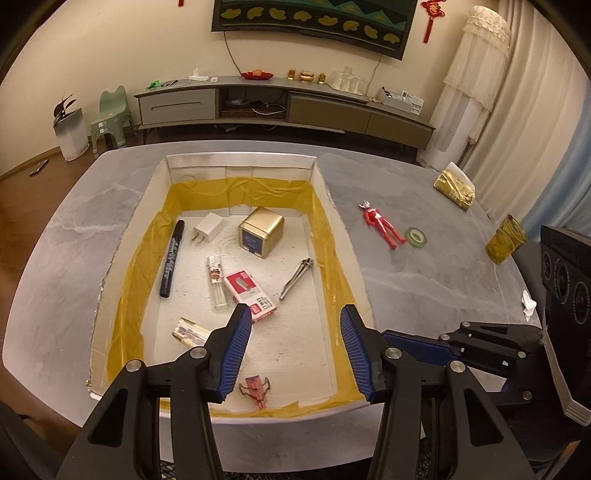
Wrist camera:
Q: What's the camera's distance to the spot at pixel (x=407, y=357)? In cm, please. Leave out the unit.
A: 7.2
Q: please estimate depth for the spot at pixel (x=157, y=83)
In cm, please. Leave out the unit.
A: 111.0
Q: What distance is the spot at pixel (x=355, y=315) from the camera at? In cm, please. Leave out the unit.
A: 10.7
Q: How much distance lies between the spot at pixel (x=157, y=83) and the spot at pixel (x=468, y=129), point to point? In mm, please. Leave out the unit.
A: 2448
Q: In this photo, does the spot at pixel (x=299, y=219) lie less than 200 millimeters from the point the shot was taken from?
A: no
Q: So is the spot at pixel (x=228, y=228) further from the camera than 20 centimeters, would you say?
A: yes
